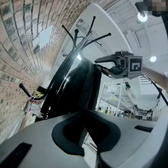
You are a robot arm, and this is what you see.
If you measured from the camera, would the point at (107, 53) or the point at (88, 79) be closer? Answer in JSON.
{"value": "point at (88, 79)"}

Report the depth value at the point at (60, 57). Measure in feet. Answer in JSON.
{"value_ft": 9.3}

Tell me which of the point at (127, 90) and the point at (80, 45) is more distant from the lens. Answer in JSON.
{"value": "point at (127, 90)"}

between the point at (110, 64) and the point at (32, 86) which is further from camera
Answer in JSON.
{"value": "point at (110, 64)"}

